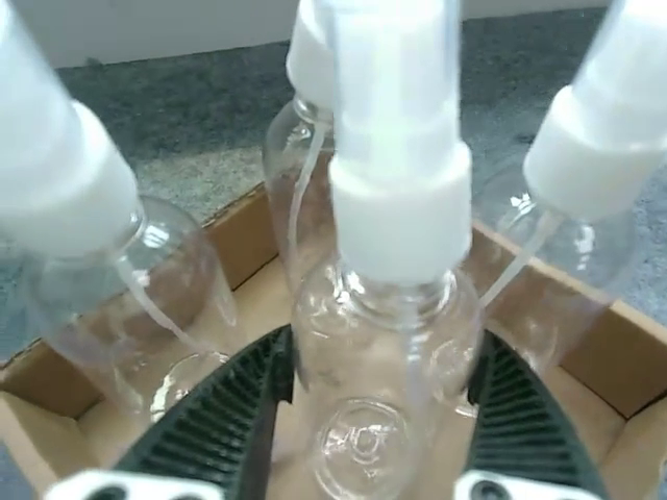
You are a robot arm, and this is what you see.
<question>Is the cardboard box seen at (241, 245) nearer to the camera than the spot at (224, 78), or the other way round? Tell me briefly.</question>
<answer>The cardboard box seen at (241, 245).</answer>
<question>I'd like the distance from the camera to the spot at (176, 316). Round it. Answer in a sentence.</question>
<answer>It's about 11 cm away.</answer>
<question>How far is the spot at (96, 317) from where the picture was taken? Round it. Tell me briefly.</question>
<answer>Looks like 10 cm.</answer>
<question>How far apart, point to point, are the cardboard box seen at (241, 245) and the spot at (69, 456)? Round it. Answer in a sentence.</question>
<answer>I get 9 cm.</answer>
<question>How long would a straight line from the spot at (96, 317) to the spot at (11, 259) be? Round it. Tell me briefly.</question>
<answer>Just about 16 cm.</answer>
<question>How far away from the viewer does the spot at (11, 259) sit? Round it. Answer in a sentence.</question>
<answer>The camera is 21 cm from the spot at (11, 259).</answer>
